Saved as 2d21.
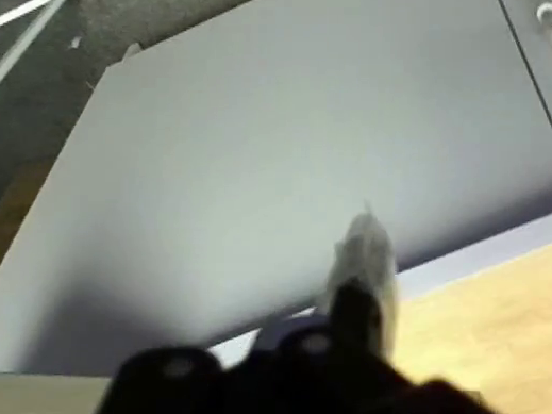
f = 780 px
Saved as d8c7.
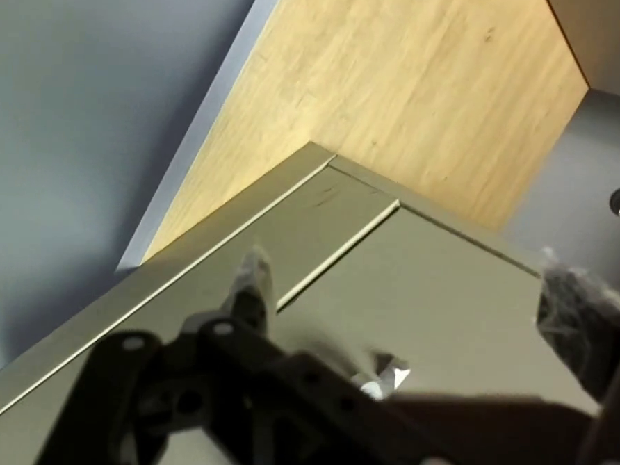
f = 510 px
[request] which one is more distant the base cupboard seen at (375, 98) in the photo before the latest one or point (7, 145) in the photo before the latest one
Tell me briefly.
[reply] Point (7, 145) in the photo before the latest one, it's more distant.
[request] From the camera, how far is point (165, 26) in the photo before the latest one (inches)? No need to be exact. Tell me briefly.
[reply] Approximately 53 inches.
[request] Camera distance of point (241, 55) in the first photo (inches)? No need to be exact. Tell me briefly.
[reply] Around 43 inches.
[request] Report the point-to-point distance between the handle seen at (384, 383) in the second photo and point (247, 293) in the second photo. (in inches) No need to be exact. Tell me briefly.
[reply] Roughly 8 inches in a straight line.
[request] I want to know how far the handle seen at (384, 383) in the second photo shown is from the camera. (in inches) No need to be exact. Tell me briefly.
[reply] Around 12 inches.
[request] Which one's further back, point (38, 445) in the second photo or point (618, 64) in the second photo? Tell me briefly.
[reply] My answer is point (618, 64) in the second photo.
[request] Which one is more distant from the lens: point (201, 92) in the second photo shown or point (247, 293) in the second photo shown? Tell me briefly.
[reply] Point (201, 92) in the second photo shown, I'd say.
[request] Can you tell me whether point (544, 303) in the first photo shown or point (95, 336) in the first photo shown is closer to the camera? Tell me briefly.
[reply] The closer one is point (544, 303) in the first photo shown.
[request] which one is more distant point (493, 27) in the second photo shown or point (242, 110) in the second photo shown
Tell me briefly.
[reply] Point (493, 27) in the second photo shown is the farther one.
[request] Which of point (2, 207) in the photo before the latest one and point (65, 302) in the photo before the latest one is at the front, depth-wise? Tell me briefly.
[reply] Point (65, 302) in the photo before the latest one is closer to the camera.
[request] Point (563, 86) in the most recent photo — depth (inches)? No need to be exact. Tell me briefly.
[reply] Estimated at 32 inches.
